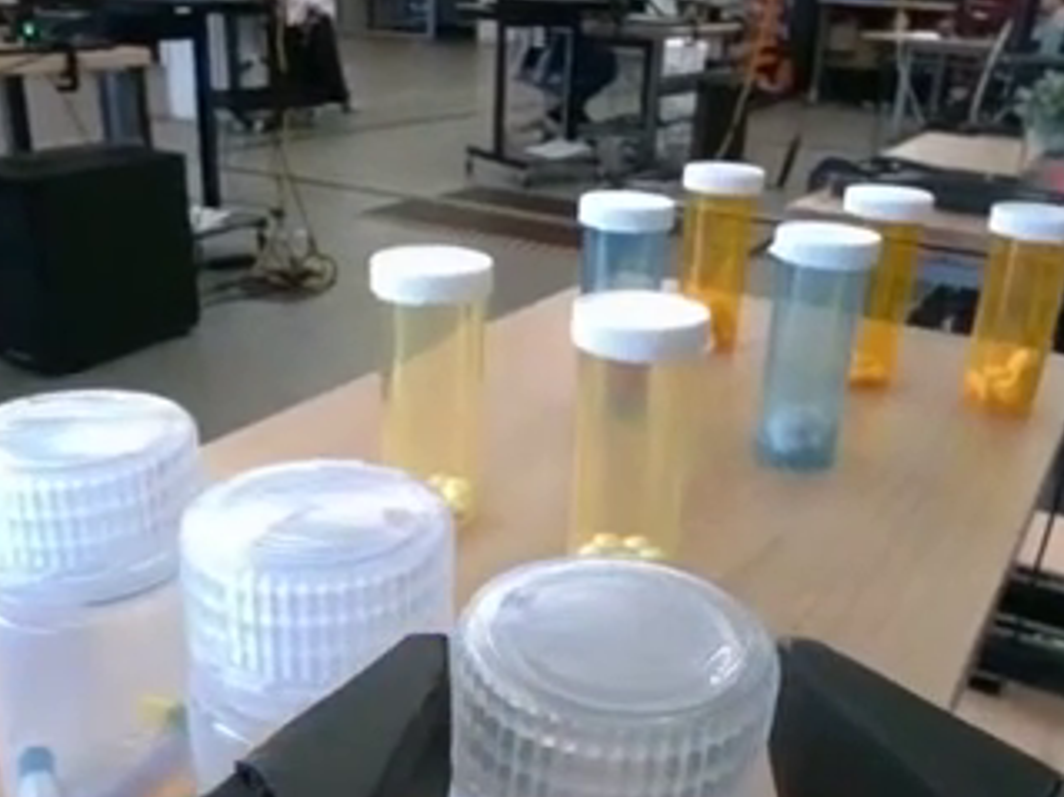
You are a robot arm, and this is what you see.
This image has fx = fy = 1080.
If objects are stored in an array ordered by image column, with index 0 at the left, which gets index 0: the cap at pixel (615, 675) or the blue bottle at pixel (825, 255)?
The cap.
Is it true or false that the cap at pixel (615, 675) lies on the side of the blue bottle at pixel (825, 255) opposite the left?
False.
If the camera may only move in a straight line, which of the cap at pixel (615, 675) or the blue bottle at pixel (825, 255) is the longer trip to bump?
The blue bottle.
